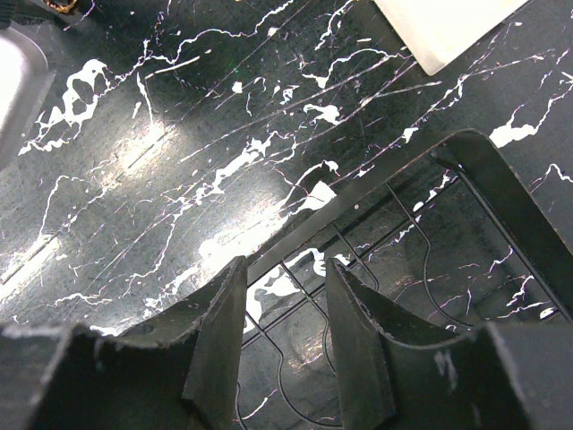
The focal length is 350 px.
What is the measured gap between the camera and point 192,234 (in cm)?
22.5

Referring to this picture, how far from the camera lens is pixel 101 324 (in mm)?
245

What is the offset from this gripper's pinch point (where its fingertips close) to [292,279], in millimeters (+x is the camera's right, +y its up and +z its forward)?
(3, -19, 73)

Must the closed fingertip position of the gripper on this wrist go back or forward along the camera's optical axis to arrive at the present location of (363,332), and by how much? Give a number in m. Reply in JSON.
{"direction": "back", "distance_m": 0.073}

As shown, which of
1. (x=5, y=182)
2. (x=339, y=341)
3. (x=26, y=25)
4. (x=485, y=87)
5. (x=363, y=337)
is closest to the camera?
(x=363, y=337)

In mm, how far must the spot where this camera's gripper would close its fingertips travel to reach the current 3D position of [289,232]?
70

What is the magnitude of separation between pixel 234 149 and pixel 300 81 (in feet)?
0.182

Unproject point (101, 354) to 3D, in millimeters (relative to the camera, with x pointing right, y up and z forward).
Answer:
(-22, -16, 40)

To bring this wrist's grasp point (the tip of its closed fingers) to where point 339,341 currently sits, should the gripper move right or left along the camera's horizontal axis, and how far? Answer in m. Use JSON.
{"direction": "right", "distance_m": 0.017}

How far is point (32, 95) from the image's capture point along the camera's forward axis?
9.0 centimetres

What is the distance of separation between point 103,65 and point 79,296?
155mm

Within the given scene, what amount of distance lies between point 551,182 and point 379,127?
0.102 metres

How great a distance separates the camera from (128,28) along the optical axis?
20.5cm

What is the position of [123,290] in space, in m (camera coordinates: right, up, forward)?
(-0.114, -0.049, 0.238)

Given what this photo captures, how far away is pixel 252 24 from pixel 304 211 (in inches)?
4.39

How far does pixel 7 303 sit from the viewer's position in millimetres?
250

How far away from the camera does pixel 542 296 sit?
0.686 ft

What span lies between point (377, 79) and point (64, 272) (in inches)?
9.45

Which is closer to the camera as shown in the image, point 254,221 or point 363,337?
point 363,337

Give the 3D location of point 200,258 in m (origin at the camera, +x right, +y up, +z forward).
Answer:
(-0.058, -0.026, 0.227)

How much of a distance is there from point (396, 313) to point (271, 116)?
0.150 metres

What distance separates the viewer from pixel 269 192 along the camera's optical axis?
0.215 metres

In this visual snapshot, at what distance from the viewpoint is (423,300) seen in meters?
0.217

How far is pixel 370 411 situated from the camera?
0.070 m

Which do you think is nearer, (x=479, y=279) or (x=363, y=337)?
(x=363, y=337)

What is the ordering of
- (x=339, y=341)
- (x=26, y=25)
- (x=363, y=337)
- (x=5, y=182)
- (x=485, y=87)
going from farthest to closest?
1. (x=5, y=182)
2. (x=26, y=25)
3. (x=485, y=87)
4. (x=339, y=341)
5. (x=363, y=337)

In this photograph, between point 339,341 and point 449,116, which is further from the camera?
point 449,116
